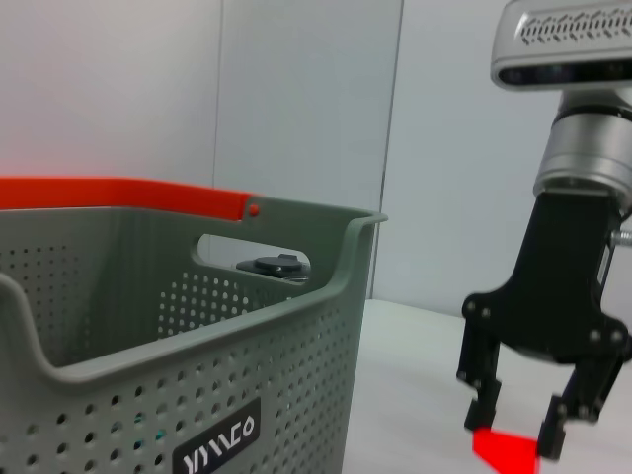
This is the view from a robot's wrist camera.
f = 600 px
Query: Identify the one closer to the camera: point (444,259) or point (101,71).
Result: point (101,71)
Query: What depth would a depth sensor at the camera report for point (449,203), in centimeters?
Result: 88.7
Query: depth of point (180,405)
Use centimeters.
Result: 23.6
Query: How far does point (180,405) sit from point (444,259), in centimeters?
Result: 71.0
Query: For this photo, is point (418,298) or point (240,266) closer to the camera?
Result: point (240,266)
